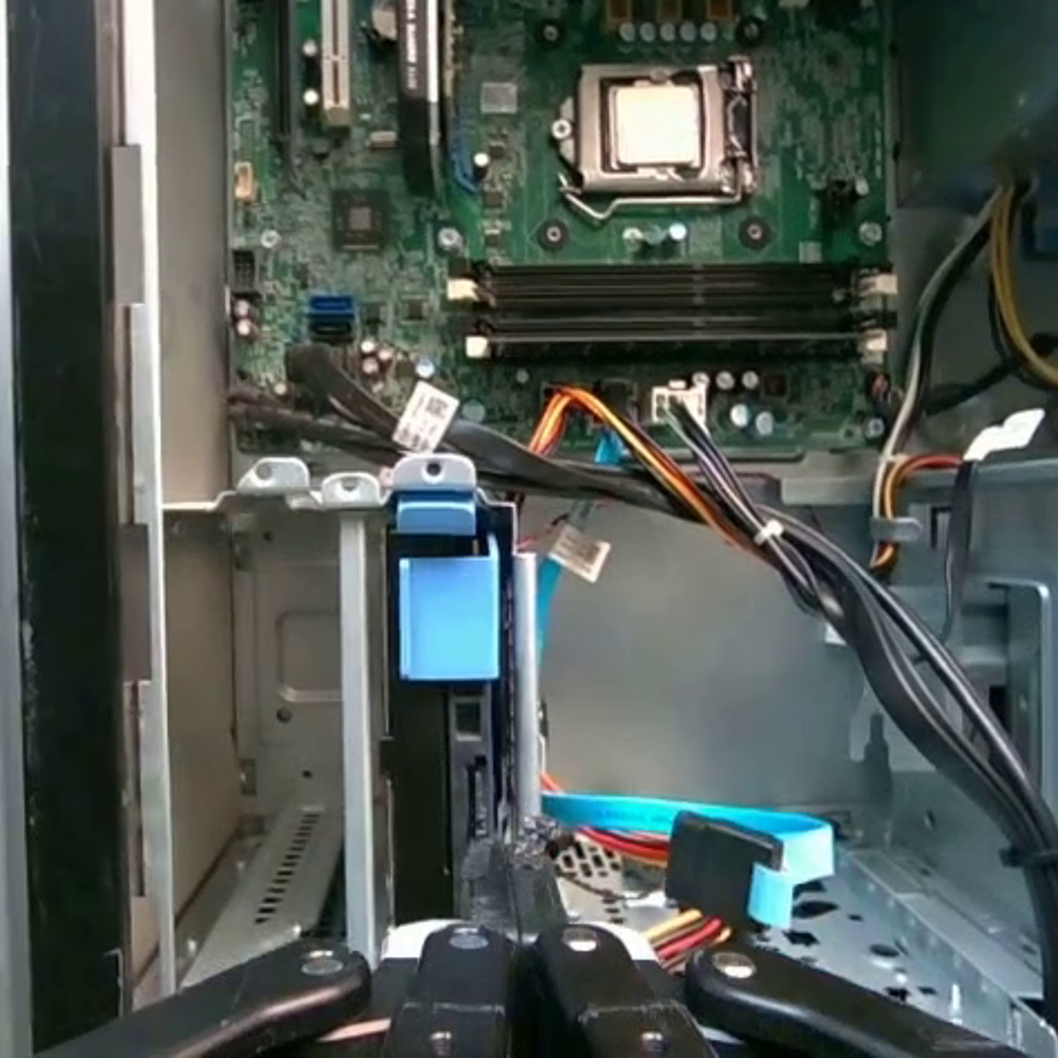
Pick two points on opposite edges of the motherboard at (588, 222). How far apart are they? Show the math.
True span: about 24.3 cm
Opposite edges: (233, 222), (887, 222)
Span in the image = 887 - 233 = 654 px
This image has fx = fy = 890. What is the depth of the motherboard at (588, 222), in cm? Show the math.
Depth = focal length * true span / span in the image = 890 * 24.3 / 654 = 33.1 cm
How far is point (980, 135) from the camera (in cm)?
28.4
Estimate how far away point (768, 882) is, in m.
0.128
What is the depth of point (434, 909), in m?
0.192
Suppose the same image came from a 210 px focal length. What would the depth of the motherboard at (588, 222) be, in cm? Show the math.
Depth = focal length * true span / span in the image = 210 * 24.3 / 654 = 7.8 cm
